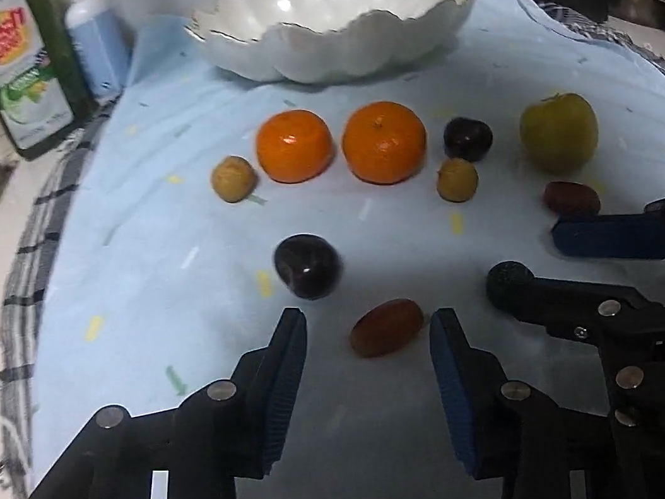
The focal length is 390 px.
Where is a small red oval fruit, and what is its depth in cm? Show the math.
Position in the image: (387, 328)
Edges: (350, 347), (422, 311)
Apparent span = sqrt((422 - 350)^2 + (347 - 311)^2) = 80 px
True span: about 3.1 cm
Depth = focal length * true span / apparent span = 390 * 3.1 / 80 = 15.1 cm
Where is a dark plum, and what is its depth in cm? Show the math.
Position in the image: (308, 265)
Edges: (282, 240), (333, 290)
Apparent span = sqrt((333 - 282)^2 + (290 - 240)^2) = 71 px
True span: about 3.0 cm
Depth = focal length * true span / apparent span = 390 * 3.0 / 71 = 16.5 cm
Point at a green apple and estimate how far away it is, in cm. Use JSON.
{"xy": [559, 132], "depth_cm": 18.7}
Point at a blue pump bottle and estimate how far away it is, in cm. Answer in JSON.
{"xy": [96, 43], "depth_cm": 31.6}
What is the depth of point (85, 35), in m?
0.303
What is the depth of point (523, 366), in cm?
13.1
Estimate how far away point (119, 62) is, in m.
0.353
